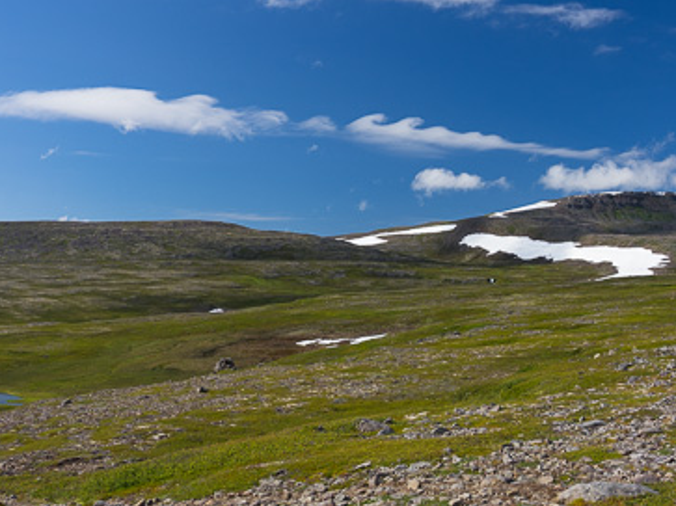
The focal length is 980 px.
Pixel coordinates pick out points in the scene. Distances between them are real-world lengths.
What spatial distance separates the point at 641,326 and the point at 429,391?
100 ft

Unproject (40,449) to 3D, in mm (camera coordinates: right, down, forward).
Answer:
(-13738, 9155, 45780)

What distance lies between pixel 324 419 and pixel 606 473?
21181 millimetres

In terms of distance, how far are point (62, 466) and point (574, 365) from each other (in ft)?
99.7

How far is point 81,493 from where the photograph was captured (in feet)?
115

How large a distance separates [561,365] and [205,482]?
30.7m

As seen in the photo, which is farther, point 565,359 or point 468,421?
point 565,359

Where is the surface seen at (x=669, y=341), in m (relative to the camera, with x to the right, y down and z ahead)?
(22.18, 5.92, 64.18)

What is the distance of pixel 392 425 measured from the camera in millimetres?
42517

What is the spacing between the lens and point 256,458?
1466 inches

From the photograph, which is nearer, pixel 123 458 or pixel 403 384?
pixel 123 458

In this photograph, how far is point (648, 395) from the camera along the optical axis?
137 feet

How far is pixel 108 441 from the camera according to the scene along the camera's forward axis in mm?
46327

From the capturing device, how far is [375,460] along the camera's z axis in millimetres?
33340

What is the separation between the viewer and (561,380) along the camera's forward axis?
50383mm

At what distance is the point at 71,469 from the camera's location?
40.0 m

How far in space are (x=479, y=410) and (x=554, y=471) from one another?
15.1 metres

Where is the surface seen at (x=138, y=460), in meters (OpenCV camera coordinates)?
(-8.13, 8.59, 40.48)

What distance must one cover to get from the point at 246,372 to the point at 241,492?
44.2 metres

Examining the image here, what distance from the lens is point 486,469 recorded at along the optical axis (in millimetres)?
30002
